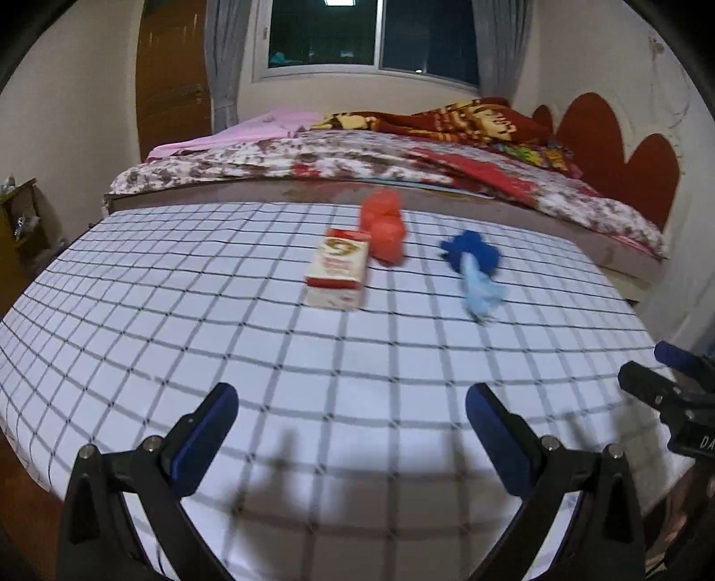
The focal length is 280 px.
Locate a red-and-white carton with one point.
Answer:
(338, 272)

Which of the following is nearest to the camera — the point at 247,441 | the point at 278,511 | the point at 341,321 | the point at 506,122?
the point at 278,511

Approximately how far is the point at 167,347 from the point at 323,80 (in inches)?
78.86

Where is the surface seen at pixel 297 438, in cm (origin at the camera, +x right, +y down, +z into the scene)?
(-3.3, 8.7, 16.2)

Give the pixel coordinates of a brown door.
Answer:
[172, 85]

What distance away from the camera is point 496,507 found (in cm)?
12.0

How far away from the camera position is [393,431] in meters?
0.170

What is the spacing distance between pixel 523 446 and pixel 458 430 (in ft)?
0.391

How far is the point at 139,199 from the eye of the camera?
0.518 m

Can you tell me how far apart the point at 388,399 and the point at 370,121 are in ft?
4.228

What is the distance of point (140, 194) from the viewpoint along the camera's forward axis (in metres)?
0.513

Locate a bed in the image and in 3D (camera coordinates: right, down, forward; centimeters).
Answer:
(357, 161), at (1.9, -29.0, 50.0)

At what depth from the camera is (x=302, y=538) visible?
0.361 feet

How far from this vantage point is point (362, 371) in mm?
208

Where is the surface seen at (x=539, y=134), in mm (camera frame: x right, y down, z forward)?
(973, -871, 936)

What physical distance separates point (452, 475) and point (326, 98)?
6.759 ft

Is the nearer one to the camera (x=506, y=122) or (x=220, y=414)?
(x=220, y=414)

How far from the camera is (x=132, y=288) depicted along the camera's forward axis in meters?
0.268

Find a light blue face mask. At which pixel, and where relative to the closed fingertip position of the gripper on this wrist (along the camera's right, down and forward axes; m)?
(483,291), offset (0.134, -0.048, 0.118)

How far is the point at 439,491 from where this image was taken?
0.441 feet

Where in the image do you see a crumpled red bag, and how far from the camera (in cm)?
(384, 225), 30.6 cm

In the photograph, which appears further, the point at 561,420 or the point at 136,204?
the point at 136,204

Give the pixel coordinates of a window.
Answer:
[370, 35]
